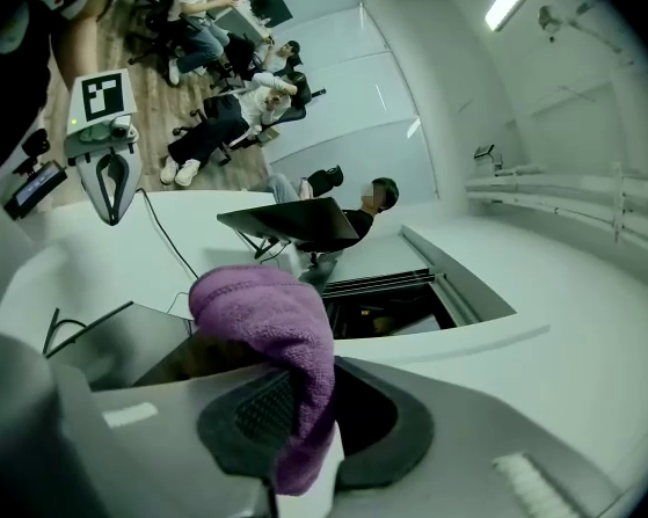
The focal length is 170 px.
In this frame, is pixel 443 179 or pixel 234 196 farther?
pixel 443 179

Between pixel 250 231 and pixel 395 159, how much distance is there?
2.496 meters

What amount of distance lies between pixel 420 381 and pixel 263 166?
3113mm

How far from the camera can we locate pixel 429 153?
2.131m

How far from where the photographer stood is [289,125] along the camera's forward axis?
241.3cm

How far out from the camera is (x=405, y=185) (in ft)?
7.771

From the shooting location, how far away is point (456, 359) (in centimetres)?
41.0

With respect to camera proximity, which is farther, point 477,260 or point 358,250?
point 358,250

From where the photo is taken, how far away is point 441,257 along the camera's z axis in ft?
3.975

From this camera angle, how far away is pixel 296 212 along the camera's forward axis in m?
0.479

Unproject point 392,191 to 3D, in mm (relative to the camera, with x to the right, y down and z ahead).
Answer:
(469, -463, 1135)

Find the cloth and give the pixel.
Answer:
(274, 320)

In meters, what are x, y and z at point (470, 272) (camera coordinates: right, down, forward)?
(0.795, 0.065, 0.803)

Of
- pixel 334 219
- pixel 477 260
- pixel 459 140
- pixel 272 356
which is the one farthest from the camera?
pixel 459 140

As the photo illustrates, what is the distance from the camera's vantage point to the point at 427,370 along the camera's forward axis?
41.7 centimetres

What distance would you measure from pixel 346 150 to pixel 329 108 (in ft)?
2.357

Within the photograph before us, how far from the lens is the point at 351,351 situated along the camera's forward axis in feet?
1.794

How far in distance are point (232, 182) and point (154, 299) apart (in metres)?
1.855
